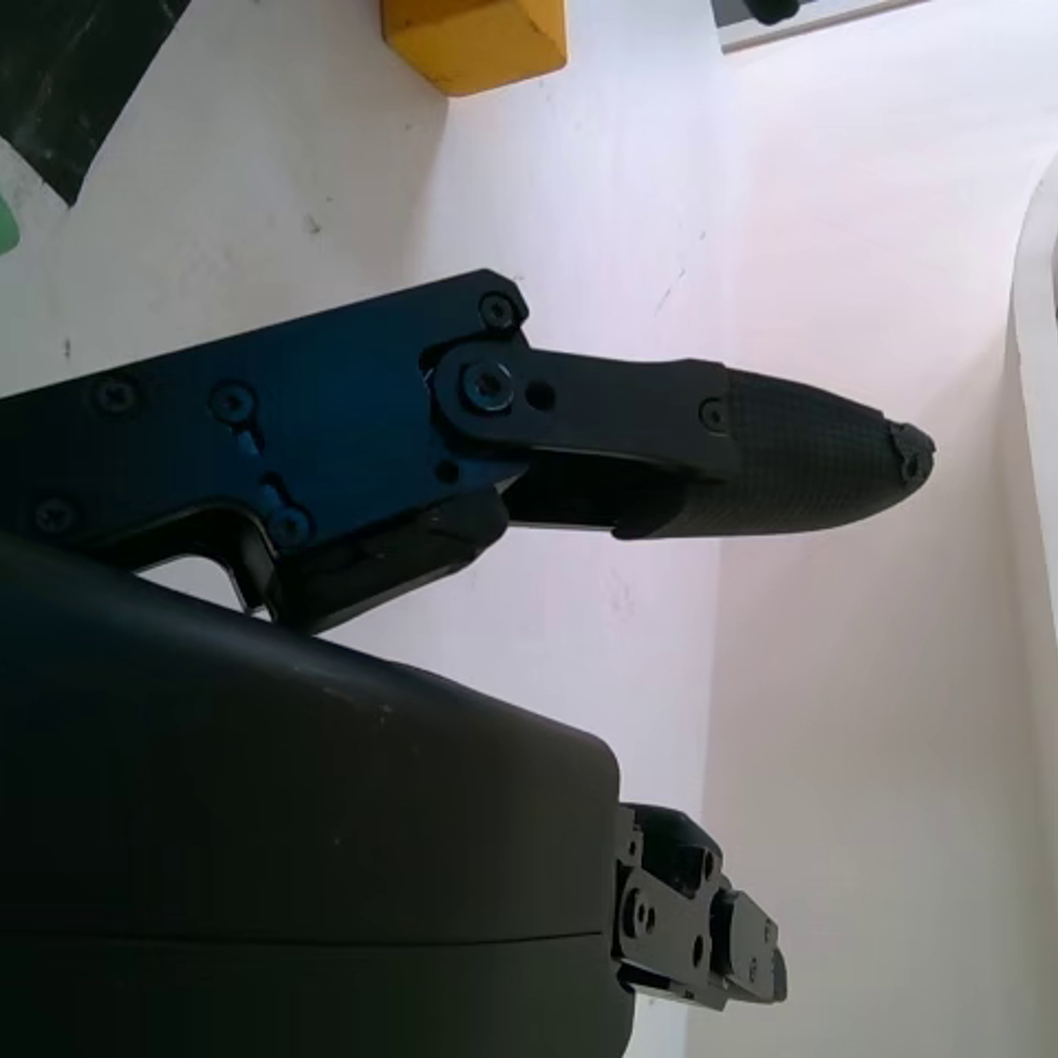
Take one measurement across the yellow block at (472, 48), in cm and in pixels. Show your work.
True span ≈ 5.5 cm
Edges: (393, 48), (567, 48)
Apparent span = 567 − 393 = 174 px
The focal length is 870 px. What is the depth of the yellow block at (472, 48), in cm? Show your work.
Depth = focal length × true span / apparent span = 870 × 5.5 / 174 = 27.5 cm
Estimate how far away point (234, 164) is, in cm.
20.8
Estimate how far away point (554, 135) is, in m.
0.38
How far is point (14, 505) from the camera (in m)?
0.07
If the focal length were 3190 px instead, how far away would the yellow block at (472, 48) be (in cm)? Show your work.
Depth = focal length × true span / apparent span = 3190 × 5.5 / 174 = 100.8 cm
